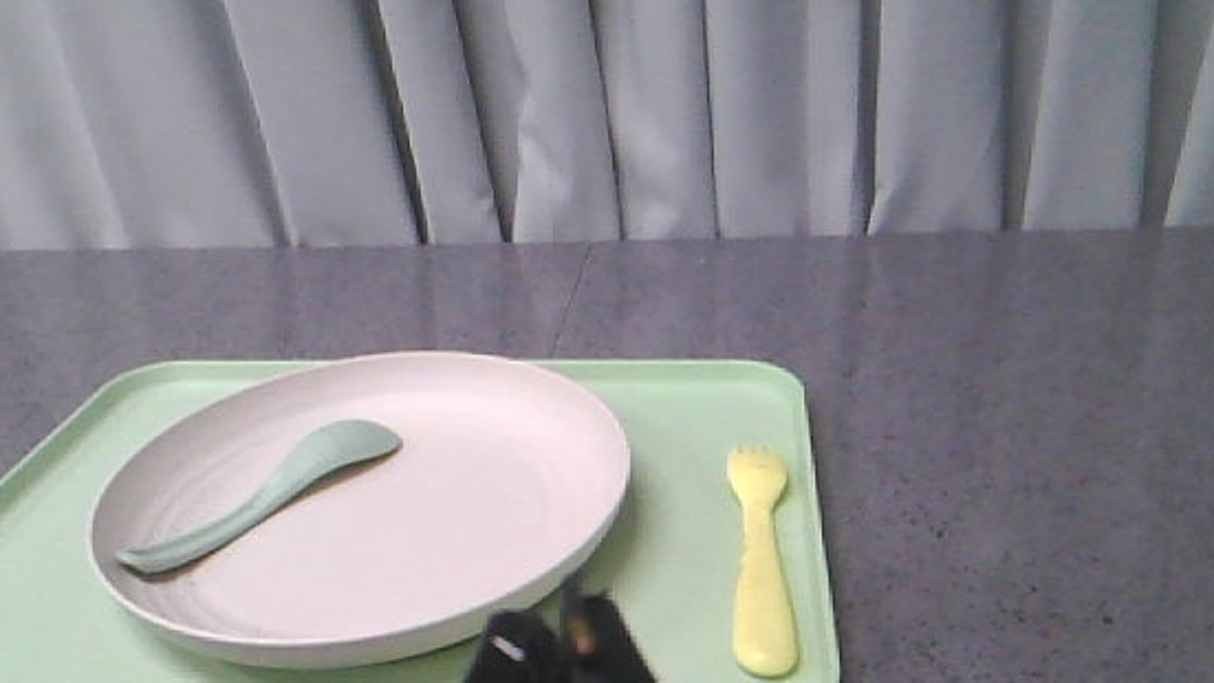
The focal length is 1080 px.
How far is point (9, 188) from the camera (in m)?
0.860
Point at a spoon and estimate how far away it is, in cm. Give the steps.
Location: (269, 496)
Endpoints: (126, 569), (381, 426)
Apparent size = sqrt((381 - 126)^2 + (569 - 426)^2) = 292 px
Physical size ≈ 13.7 cm
Depth = focal length * physical size / apparent size = 1080 * 13.7 / 292 = 50.7 cm
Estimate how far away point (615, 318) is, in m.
0.667
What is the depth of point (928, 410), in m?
0.533
